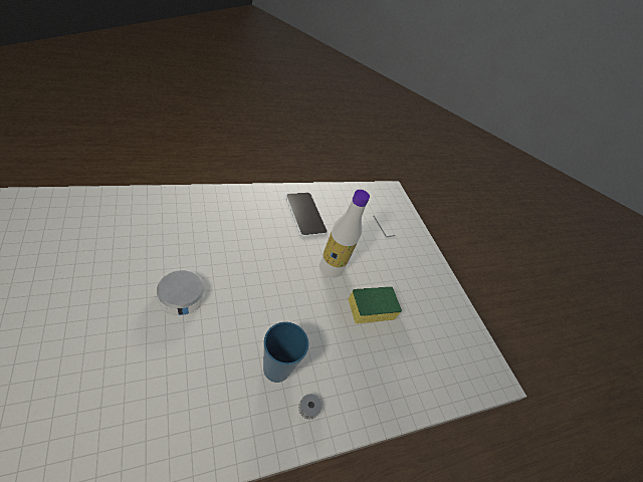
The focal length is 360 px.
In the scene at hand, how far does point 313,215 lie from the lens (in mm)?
928

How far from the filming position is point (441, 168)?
2.46 m

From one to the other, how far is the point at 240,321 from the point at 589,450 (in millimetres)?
1531

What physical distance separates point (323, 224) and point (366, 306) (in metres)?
0.26

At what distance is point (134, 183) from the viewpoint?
1743mm

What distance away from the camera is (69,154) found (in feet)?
5.80

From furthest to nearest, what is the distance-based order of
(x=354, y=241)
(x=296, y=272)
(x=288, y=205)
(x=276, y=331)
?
(x=288, y=205)
(x=296, y=272)
(x=354, y=241)
(x=276, y=331)

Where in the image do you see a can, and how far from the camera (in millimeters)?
(181, 292), 676 millimeters

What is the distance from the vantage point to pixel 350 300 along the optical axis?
78.1 centimetres

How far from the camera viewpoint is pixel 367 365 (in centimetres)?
70.7

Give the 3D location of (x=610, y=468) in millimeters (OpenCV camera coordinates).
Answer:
(1099, 866, 1373)

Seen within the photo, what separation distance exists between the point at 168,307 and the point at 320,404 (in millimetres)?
324

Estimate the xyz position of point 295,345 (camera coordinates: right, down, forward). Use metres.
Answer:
(-0.045, 0.183, 0.630)

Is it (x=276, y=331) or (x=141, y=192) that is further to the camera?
(x=141, y=192)

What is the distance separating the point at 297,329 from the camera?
0.60 meters

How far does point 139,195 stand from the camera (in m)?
0.85

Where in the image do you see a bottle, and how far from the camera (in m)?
(344,236), 0.721 m

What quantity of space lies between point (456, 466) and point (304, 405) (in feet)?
3.12

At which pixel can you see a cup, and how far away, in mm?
(283, 349), 658 mm

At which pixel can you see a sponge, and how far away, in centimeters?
(374, 304), 75.3 centimeters

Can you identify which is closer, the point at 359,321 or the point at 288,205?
the point at 359,321
